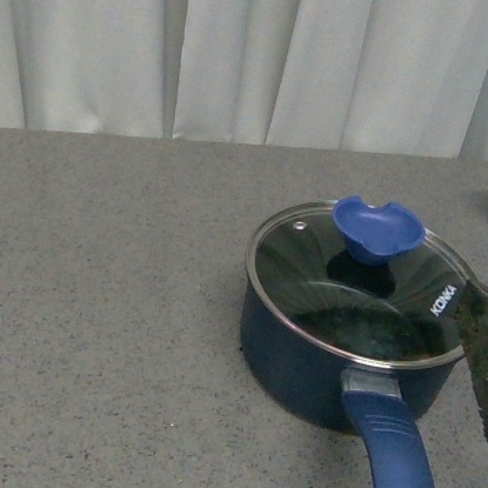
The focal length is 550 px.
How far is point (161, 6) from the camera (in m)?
0.639
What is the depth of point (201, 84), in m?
0.679
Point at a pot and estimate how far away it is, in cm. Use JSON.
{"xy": [349, 366], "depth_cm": 33.7}
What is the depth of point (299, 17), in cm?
62.0
